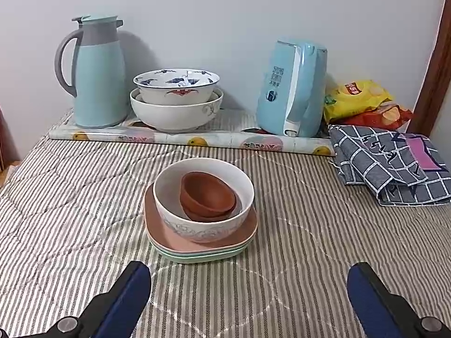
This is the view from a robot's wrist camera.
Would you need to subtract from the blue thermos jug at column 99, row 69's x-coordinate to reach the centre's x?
no
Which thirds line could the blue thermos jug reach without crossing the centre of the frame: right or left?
left
